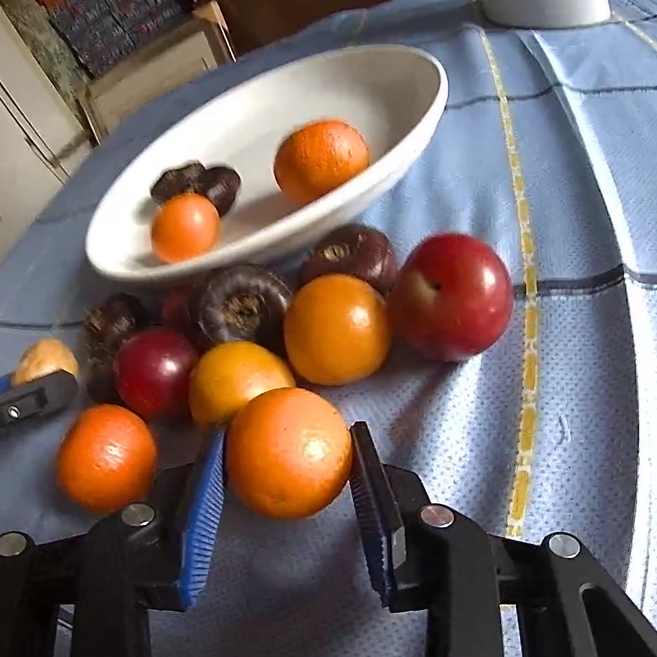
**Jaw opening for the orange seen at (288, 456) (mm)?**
About 33 mm.

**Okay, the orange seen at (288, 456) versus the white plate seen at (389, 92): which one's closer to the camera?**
The orange.

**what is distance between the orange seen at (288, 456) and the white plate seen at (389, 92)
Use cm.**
About 25.9 cm.

